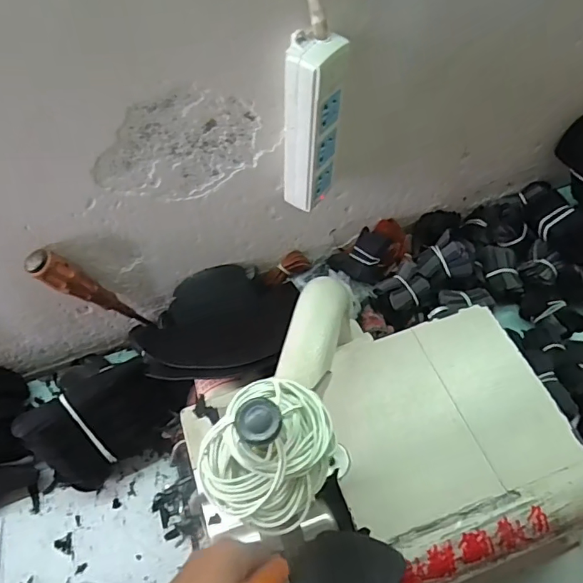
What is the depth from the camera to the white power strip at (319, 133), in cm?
45.9
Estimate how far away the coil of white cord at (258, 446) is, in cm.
25.1
